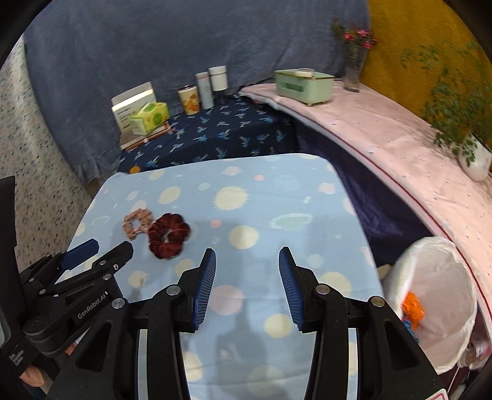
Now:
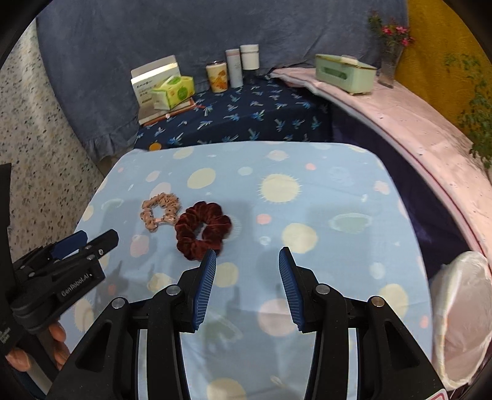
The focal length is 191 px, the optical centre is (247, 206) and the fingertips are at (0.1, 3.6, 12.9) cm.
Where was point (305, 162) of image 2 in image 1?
[255, 174]
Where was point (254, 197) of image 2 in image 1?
[209, 206]
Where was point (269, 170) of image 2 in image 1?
[223, 184]
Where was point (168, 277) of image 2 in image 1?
[144, 273]
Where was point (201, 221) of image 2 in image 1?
[167, 228]
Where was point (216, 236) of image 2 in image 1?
[178, 238]
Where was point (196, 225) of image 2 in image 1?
[162, 231]
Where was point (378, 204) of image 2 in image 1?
[321, 203]
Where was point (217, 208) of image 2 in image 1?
[179, 217]
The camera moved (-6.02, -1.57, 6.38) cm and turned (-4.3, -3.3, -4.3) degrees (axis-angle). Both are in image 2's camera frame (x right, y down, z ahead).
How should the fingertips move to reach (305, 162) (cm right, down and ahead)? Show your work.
In image 1: (255, 174)
Lens distortion: too large to triangulate
Depth by eye: about 33.0 cm
Right of the camera: about 10.7 cm
Down from the camera: about -8.0 cm
From the fingertips = (right, down, depth) - fingertips = (10.7, -8.0, 33.0) - (0.1, 3.6, 12.9) = (10.6, -11.6, 20.1) cm
Between the fingers? no
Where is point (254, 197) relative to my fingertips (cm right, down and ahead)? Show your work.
In image 1: (209, 206)
Lens distortion: small
Without the rotation = (209, 206) rotated by (4.3, 3.3, 4.3) degrees = (221, 189)
Parallax in x = 221 - 254 = -33 px
Pixels from centre = 221 - 247 = -26 px
Depth = (focal length * move right - pixels from centre * move ahead) / parallax = (191 * (-6.02) - (-26) * 6.38) / (-33) = (-1149.82 - (-165.88)) / (-33) = -983.94 / (-33) = 29.8 cm
Right of the camera = (x - centre x) * depth / focal length = (254 - 247) * 29.8 / 191 = 1.1 cm
Down from the camera = (y - centre y) * depth / focal length = (197 - 206) * 29.8 / 191 = -1.4 cm
From the fingertips = (right, down, depth) - fingertips = (1.1, -1.4, 29.8) - (0.1, 3.6, 12.9) = (1.0, -5.0, 16.9) cm
Between the fingers? no
